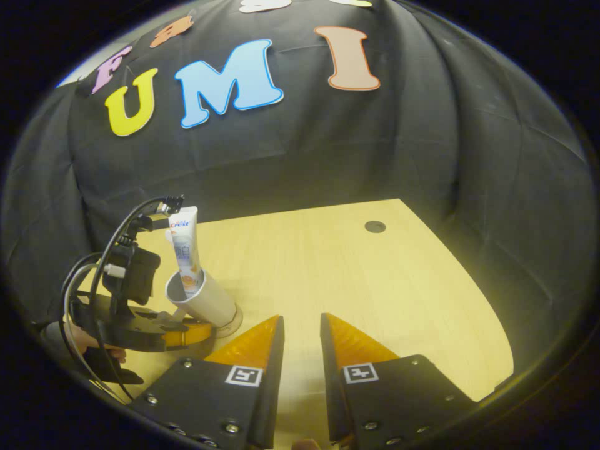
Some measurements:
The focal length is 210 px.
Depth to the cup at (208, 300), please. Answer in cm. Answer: roughly 22.7 cm
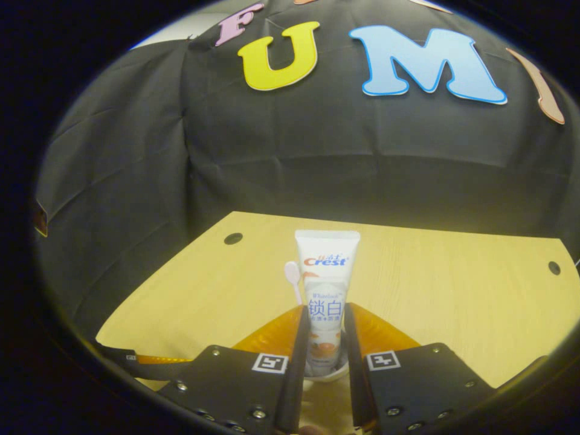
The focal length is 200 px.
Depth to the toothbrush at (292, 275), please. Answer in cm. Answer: roughly 14.7 cm
